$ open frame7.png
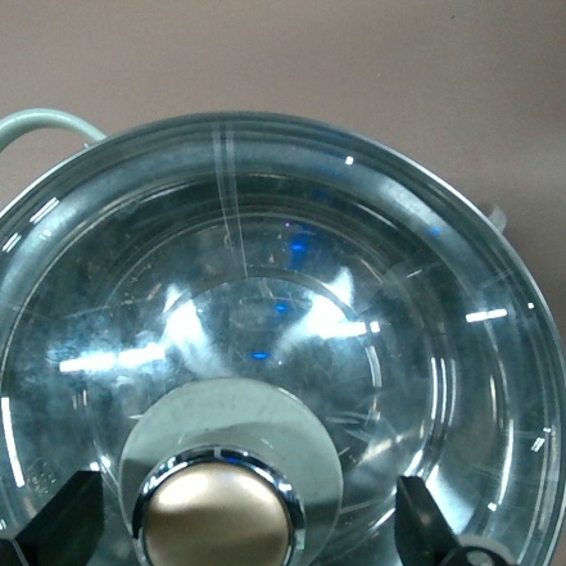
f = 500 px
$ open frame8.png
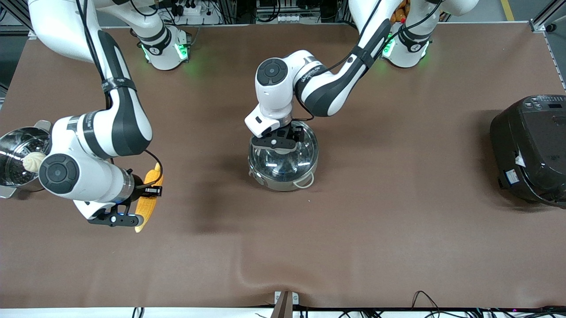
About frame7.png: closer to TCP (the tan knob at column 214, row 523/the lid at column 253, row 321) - The tan knob.
